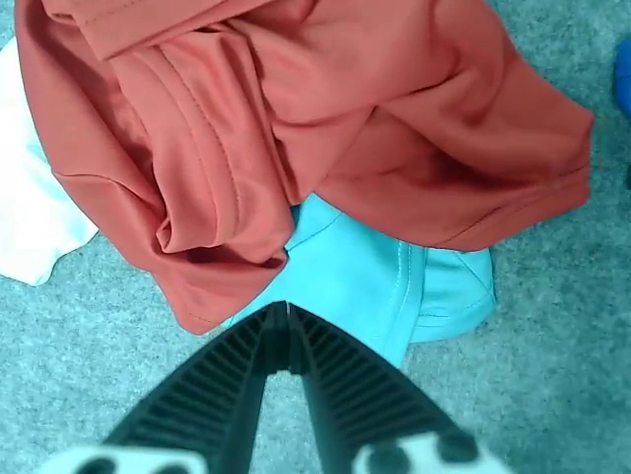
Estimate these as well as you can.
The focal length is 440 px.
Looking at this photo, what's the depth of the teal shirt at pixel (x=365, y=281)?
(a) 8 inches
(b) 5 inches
a
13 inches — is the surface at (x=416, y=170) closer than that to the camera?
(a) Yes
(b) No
a
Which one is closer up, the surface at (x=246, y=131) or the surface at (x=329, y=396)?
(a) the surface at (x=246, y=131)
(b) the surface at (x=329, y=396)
b
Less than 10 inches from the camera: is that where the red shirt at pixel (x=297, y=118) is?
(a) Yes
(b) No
a
